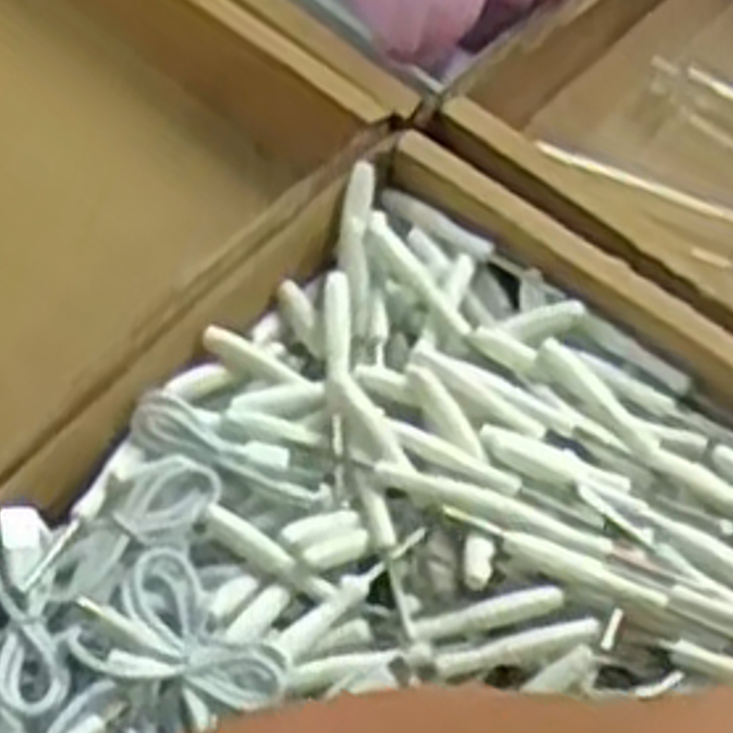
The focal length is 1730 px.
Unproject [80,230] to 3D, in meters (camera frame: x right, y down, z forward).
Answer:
(-0.112, -0.053, 0.671)

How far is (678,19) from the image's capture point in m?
0.809

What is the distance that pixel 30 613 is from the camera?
54.3cm

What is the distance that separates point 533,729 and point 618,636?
265 millimetres

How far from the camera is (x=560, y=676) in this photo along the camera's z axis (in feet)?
1.820

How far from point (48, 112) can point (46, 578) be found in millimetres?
238

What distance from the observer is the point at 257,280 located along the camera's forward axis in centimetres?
60.4

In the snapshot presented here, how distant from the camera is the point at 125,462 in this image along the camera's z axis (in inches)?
22.65

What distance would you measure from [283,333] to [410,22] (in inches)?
4.83

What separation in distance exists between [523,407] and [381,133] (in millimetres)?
114

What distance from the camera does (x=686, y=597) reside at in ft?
1.808

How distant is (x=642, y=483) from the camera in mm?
571

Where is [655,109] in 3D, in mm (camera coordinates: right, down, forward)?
(112, -100, 679)

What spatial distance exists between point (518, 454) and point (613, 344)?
55 mm

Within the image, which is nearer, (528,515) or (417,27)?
(528,515)

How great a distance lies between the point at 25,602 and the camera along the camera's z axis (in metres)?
0.544

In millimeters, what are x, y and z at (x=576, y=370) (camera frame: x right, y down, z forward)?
(71, 1, 594)

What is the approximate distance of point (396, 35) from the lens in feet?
2.082

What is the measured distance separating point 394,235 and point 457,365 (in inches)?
2.04
